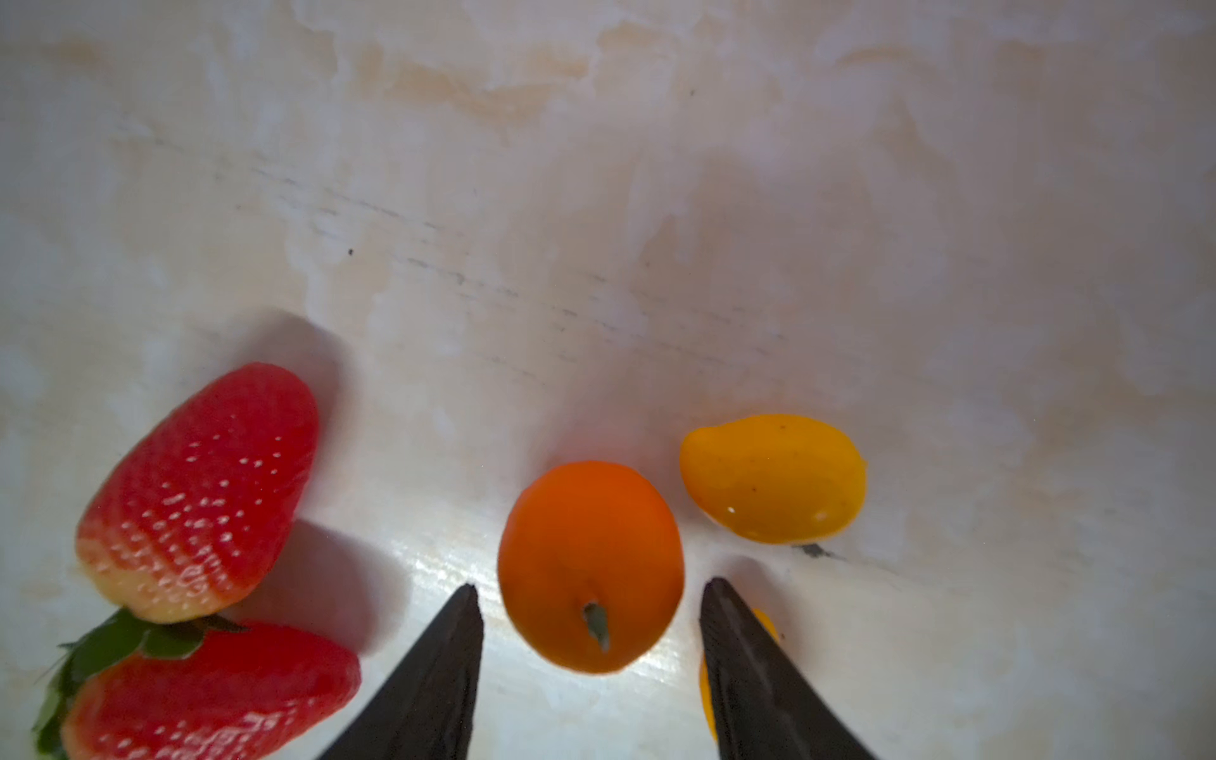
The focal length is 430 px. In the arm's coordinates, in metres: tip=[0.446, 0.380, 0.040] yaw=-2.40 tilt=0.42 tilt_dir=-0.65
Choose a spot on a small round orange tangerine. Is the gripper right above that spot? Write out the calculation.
Small round orange tangerine: pixel (590, 546)
Spot straight below the gripper: (596, 610)
Offset right in the picture: about -0.001 m
Offset up in the picture: about 0.017 m
Picture right, in the arm's axes = (cos(yaw), sin(yaw)) = (cos(-2.40), sin(-2.40)) = (-0.737, -0.675)
Picture up, in the arm's axes = (-sin(yaw), cos(yaw)) = (0.675, -0.737)
Move = offset right * picture right + offset up * picture up = -0.001 * (-0.737, -0.675) + 0.017 * (0.675, -0.737) = (0.012, -0.012) m
New position = tip + move = (0.446, 0.380) + (0.012, -0.012) = (0.458, 0.368) m
Distance to move = sqrt(0.012^2 + (-0.012)^2) = 0.017 m
Lined up (within 0.02 m)? 0.017 < 0.02, so yes
